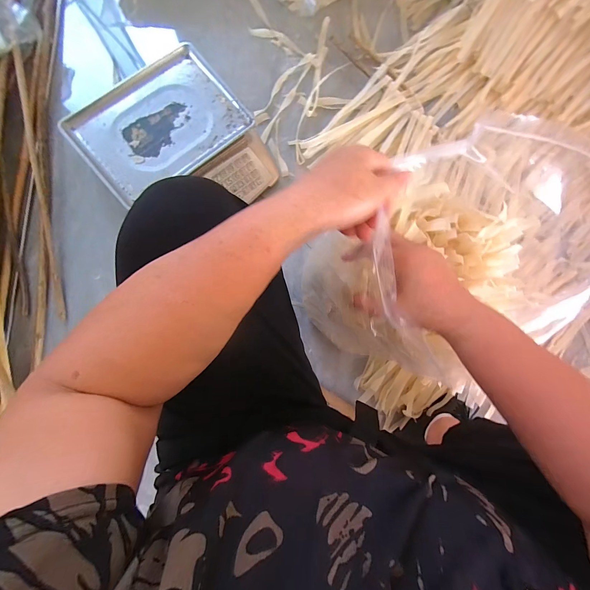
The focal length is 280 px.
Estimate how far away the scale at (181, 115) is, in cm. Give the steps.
Opposite edges: (159, 59), (251, 202)
Actual span ~ 39.5 cm
Apparent span = sqrt((251 - 159)**2 + (202 - 59)**2) = 170 px
Distance from the camera = focal length * actual span / apparent span = 280 * 39.5 / 170 = 65.1 cm
